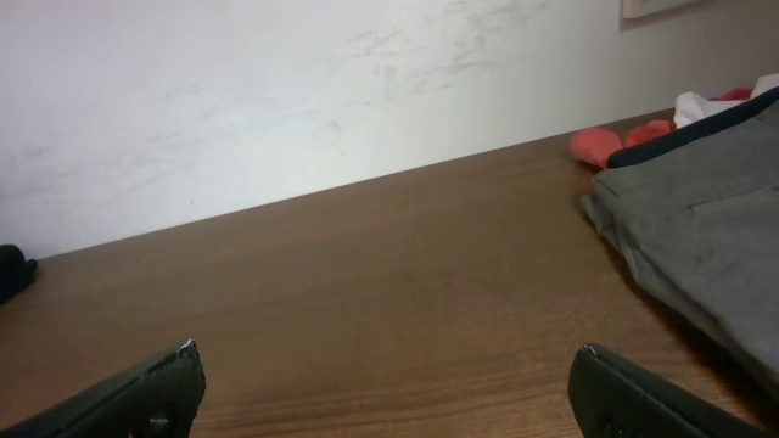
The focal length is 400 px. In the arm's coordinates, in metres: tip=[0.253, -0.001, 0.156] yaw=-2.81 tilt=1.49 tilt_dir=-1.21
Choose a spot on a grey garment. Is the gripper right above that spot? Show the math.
Grey garment: pixel (683, 208)
Going straight down, the gripper lands: below the picture
Error right in the picture ≈ 0.219 m
Error up in the picture ≈ 0.223 m
Picture right, in the arm's axes = (cos(yaw), sin(yaw)) = (cos(-2.81), sin(-2.81)) = (-0.946, -0.326)
Picture up, in the arm's axes = (-sin(yaw), cos(yaw)) = (0.326, -0.946)
Move = error right × picture right + error up × picture up = 0.219 × (-0.946, -0.326) + 0.223 × (0.326, -0.946) = (-0.134, -0.282) m
Goal = tip + move = (0.253, -0.001) + (-0.134, -0.282) = (0.119, -0.283) m
Distance to move = √((-0.134)² + (-0.282)²) = 0.312 m
Lined up (within 0.02 m)? 0.312 ≥ 0.02, so no
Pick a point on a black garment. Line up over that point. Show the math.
Black garment: pixel (631, 156)
Going straight down, the gripper lands: below the picture
Error right in the picture ≈ 0.235 m
Error up in the picture ≈ 0.340 m
Picture right, in the arm's axes = (cos(yaw), sin(yaw)) = (cos(-2.81), sin(-2.81)) = (-0.946, -0.326)
Picture up, in the arm's axes = (-sin(yaw), cos(yaw)) = (0.326, -0.946)
Move = error right × picture right + error up × picture up = 0.235 × (-0.946, -0.326) + 0.340 × (0.326, -0.946) = (-0.111, -0.398) m
Goal = tip + move = (0.253, -0.001) + (-0.111, -0.398) = (0.142, -0.399) m
Distance to move = √((-0.111)² + (-0.398)²) = 0.413 m
Lined up to begin with (within 0.02 m)? 0.413 ≥ 0.02, so no
